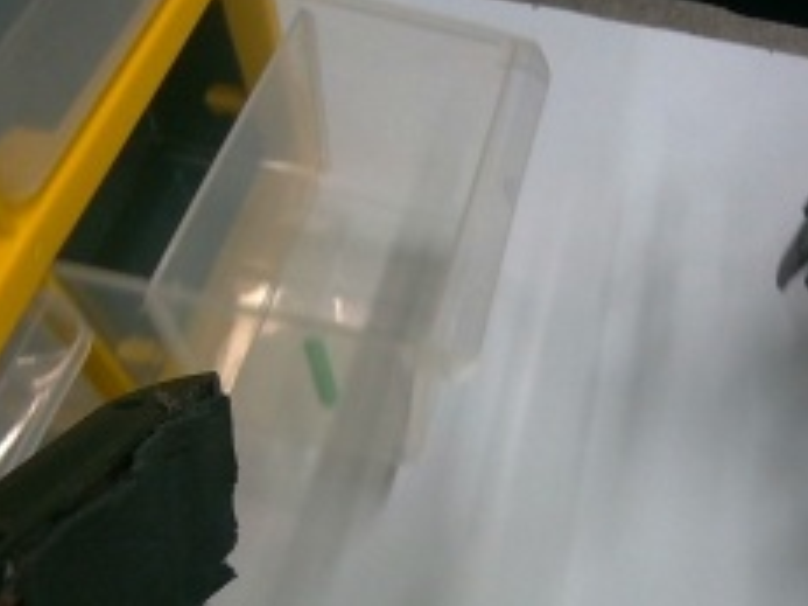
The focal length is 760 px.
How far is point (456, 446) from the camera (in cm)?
28.0
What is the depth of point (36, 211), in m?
0.168
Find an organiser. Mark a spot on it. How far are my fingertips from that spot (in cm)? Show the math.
Where the fingertips would meet: at (579, 433), depth ≈ 11.4 cm
Organiser: at (327, 278), depth ≈ 30.6 cm
Forward = object depth − fingertip depth = 30.6 − 11.4 = 19.2 cm
Right of the fingertips ≈ -8.5 cm
Down from the fingertips ≈ -4.9 cm
Distance = √(forward² + right² + down²) = √(19.2² + (-8.5)² + (-4.9)²) = 21.6 cm
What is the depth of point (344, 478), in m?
0.270
